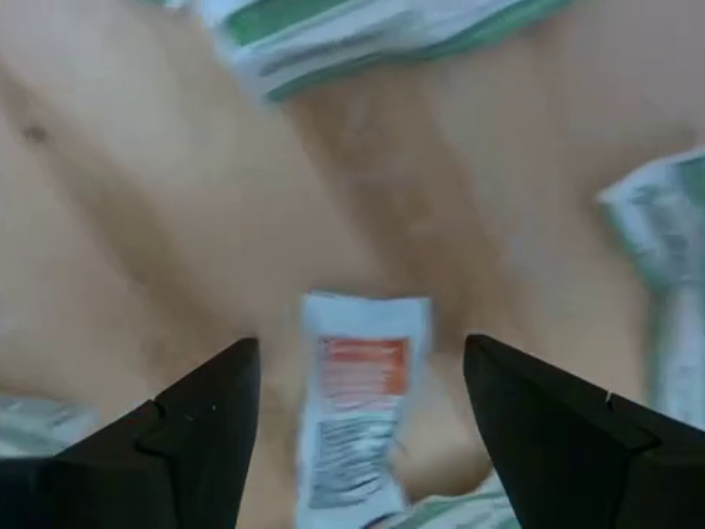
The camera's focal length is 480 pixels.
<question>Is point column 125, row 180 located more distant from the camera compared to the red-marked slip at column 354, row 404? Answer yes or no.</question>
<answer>no</answer>
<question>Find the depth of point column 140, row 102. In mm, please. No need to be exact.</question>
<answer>87 millimetres</answer>
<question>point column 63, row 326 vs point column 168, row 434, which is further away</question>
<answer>point column 63, row 326</answer>
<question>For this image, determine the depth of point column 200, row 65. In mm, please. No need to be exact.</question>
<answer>86 millimetres</answer>
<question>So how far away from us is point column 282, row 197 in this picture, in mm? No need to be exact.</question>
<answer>96 millimetres</answer>
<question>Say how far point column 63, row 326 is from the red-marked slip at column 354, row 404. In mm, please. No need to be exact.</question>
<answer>68 millimetres</answer>
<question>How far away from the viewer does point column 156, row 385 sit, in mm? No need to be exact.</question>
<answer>105 millimetres</answer>
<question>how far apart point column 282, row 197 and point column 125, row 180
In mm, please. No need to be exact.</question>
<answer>31 millimetres</answer>
